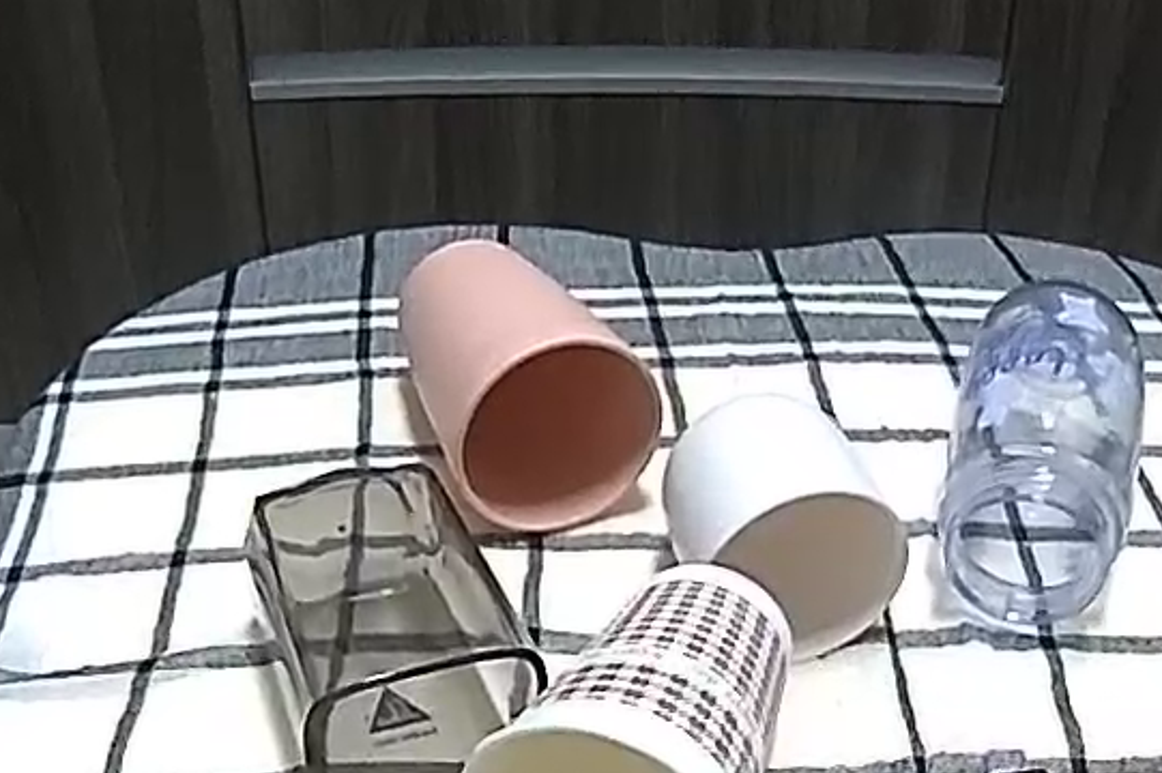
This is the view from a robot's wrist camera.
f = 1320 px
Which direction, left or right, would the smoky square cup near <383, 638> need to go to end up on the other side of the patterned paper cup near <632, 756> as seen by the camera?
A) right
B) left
A
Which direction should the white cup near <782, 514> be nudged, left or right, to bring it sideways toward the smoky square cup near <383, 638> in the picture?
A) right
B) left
B
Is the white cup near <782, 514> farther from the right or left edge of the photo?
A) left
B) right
A
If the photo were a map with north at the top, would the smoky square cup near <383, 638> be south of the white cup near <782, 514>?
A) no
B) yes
B
